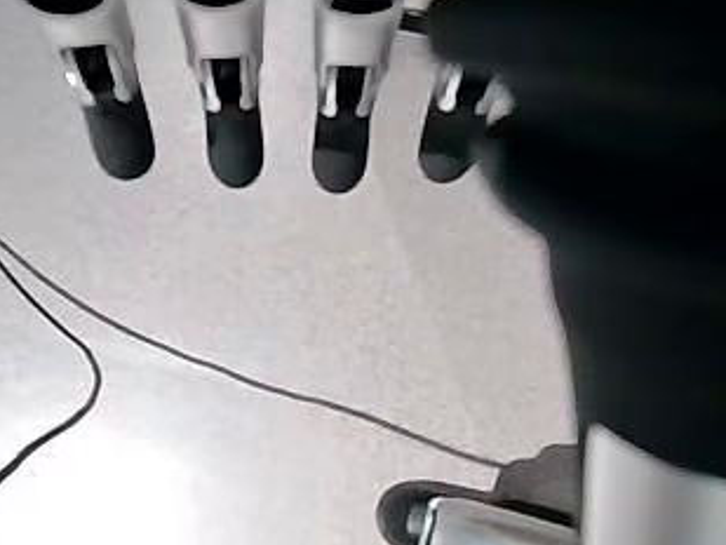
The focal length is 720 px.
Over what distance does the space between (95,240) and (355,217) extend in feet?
0.784

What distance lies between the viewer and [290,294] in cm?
64.6

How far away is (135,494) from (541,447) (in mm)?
343

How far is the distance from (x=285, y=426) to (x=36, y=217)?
30.7 centimetres

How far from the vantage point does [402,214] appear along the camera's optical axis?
0.675 meters

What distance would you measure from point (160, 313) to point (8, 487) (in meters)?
0.201

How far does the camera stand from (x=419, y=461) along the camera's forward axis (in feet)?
1.936

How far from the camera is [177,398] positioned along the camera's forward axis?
60.8 cm

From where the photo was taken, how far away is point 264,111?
712 millimetres

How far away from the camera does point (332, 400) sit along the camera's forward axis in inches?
24.03

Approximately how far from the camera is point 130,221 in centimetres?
66.9

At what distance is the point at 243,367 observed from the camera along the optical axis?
62.1 centimetres

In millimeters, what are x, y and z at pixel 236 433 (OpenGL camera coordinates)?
(-108, -135, -596)

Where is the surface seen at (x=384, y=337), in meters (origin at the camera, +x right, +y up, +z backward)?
(0.018, -0.056, -0.632)

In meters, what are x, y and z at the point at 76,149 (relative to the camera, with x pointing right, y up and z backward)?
(-0.270, 0.114, -0.694)

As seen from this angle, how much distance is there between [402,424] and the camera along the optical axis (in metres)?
0.603

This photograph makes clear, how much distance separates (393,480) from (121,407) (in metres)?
0.245

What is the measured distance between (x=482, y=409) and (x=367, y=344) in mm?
112
